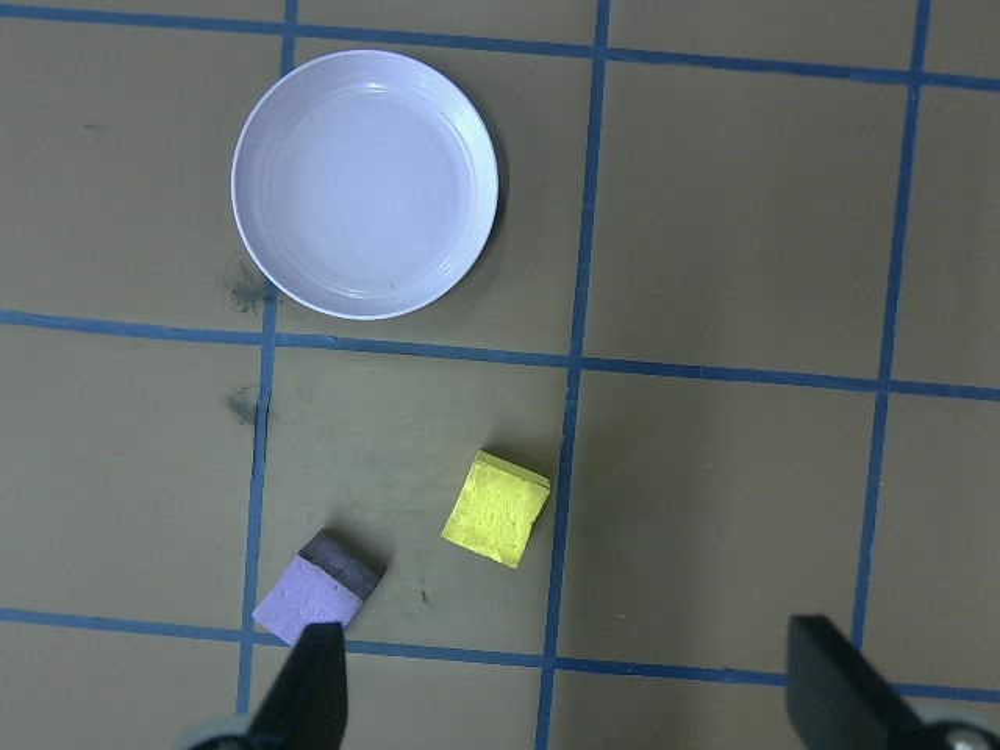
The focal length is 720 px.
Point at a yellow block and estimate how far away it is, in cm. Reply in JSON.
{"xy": [494, 510], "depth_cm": 51.1}
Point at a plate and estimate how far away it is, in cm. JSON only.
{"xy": [364, 185], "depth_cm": 55.9}
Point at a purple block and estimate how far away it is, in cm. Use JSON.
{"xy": [317, 586], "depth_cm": 51.2}
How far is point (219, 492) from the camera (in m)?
0.571
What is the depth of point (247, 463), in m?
0.570
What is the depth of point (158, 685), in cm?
57.5
